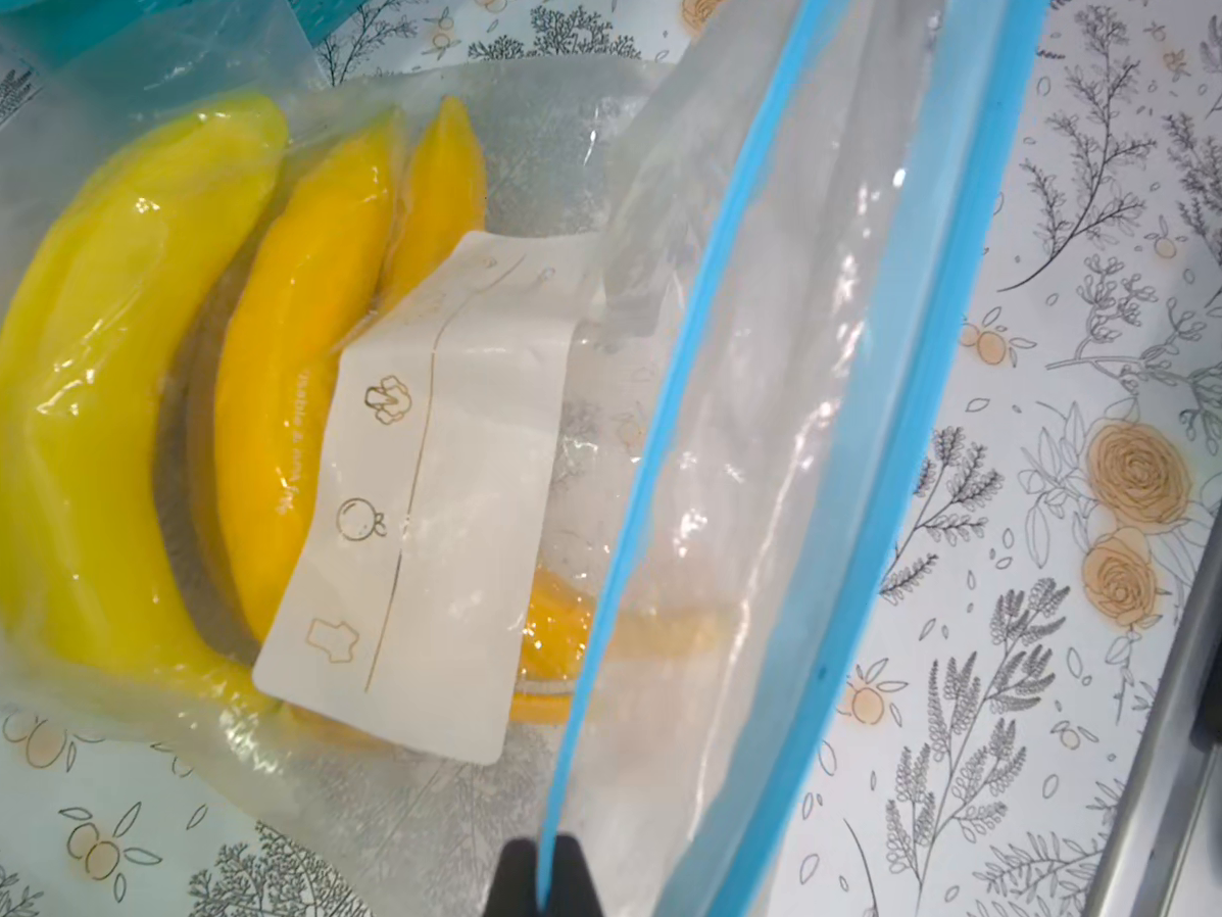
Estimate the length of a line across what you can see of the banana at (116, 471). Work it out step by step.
True span: about 11.4 cm
Edge pixels: (108, 671), (131, 145)
Apparent span = sqrt((131 - 108)^2 + (671 - 145)^2) = 527 px
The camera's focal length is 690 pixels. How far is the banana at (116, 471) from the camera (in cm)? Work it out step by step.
Distance from the camera = focal length * true span / apparent span = 690 * 11.4 / 527 = 14.9 cm
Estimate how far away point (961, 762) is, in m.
0.220
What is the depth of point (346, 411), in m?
0.149
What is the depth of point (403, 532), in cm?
14.3
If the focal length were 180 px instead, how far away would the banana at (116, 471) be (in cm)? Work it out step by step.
Distance from the camera = focal length * true span / apparent span = 180 * 11.4 / 527 = 3.9 cm
